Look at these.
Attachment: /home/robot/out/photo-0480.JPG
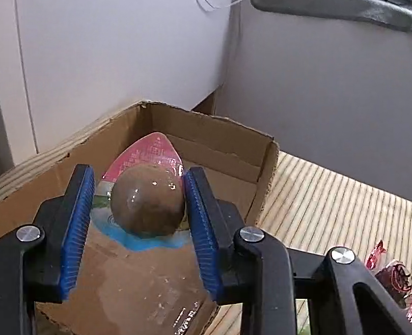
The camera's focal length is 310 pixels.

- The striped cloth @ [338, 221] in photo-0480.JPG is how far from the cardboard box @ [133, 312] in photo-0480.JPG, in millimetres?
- approx. 230 millimetres
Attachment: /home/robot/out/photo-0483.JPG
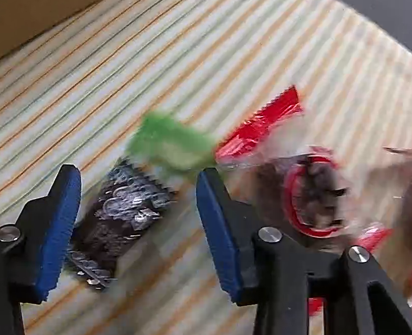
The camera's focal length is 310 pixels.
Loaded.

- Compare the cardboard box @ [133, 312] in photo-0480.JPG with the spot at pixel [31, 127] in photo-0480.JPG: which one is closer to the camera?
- the cardboard box @ [133, 312] in photo-0480.JPG
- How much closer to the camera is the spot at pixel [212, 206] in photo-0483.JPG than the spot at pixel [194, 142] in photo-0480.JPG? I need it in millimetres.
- 272 millimetres
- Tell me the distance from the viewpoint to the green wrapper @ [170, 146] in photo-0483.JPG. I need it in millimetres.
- approx. 141 millimetres
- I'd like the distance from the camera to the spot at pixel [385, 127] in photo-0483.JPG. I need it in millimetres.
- approx. 162 millimetres
